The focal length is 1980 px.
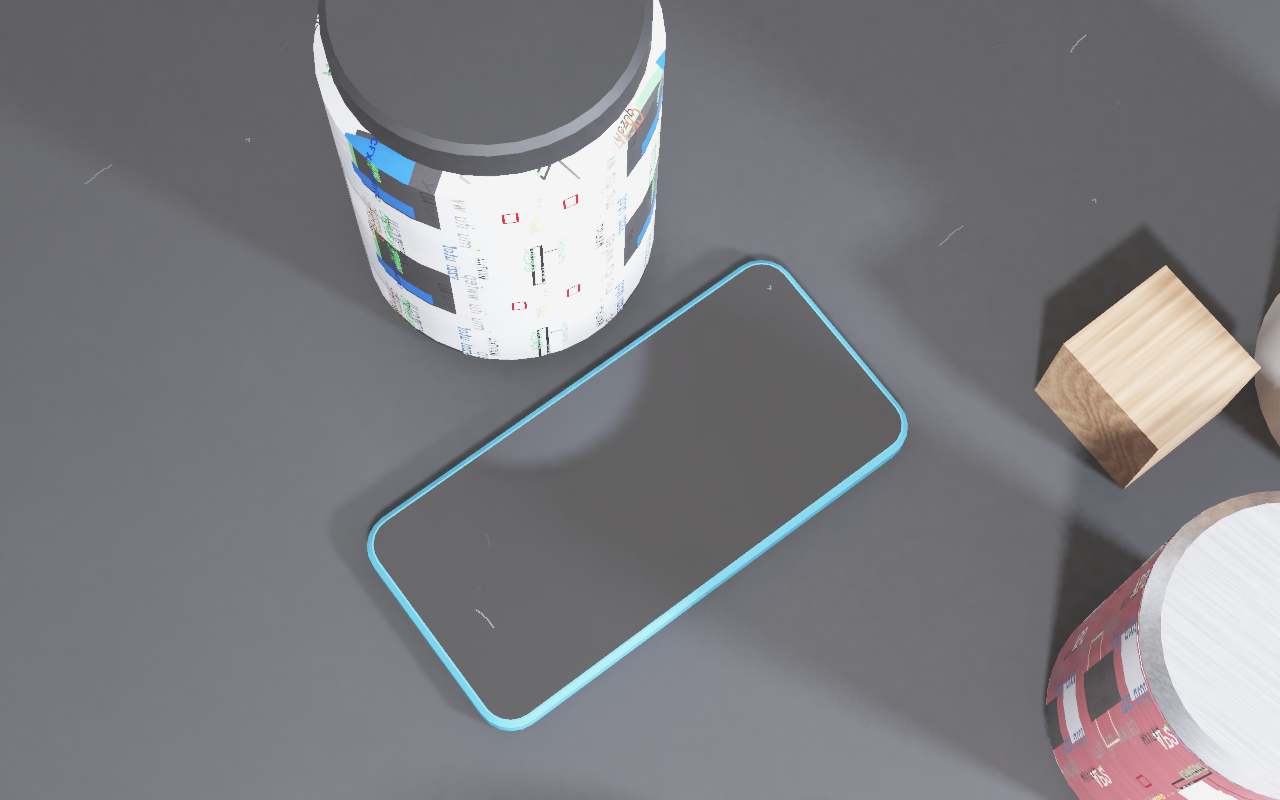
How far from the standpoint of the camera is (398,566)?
22.20 inches

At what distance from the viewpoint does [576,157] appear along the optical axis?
1.582ft

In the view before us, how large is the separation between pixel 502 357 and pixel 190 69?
0.141m

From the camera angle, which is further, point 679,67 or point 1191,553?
point 679,67

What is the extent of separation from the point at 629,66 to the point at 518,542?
0.513ft

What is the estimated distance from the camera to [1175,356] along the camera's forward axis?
556 mm

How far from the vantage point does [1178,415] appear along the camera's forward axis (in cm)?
55.0

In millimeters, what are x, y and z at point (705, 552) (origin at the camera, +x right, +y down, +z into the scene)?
(19, 44, 567)

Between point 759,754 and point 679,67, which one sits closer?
point 759,754

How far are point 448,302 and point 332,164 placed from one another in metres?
0.088

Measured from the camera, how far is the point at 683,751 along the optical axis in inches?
21.92

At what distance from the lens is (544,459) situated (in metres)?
0.575

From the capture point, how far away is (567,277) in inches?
21.20

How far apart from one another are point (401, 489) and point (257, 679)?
0.223 feet

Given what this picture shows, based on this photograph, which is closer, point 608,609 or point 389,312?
point 608,609

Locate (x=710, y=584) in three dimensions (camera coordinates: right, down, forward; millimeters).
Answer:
(20, 53, 565)

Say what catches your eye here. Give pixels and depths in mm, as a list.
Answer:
- phone (635, 493): 572 mm

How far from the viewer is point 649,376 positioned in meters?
0.584
